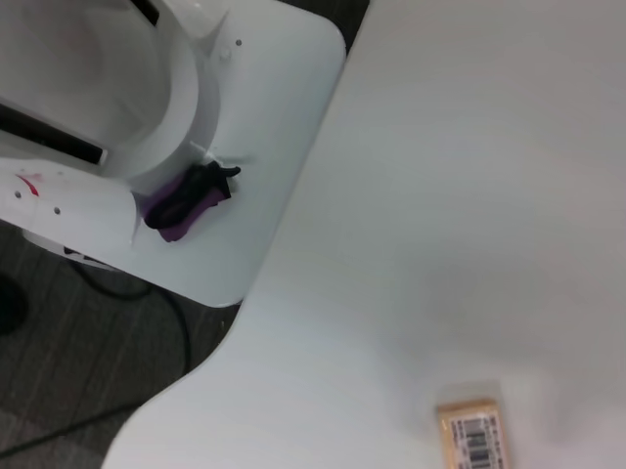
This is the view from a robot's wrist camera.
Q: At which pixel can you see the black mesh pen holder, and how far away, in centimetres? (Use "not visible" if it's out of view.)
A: not visible
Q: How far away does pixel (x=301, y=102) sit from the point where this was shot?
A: The camera sees pixel (x=301, y=102) at a depth of 70.3cm.
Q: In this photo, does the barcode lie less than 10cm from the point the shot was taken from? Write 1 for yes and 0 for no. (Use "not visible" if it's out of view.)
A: 0
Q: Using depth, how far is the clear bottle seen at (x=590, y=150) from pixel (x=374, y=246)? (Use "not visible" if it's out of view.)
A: not visible
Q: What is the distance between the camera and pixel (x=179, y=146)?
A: The z-distance from the camera to pixel (x=179, y=146) is 67.0cm.
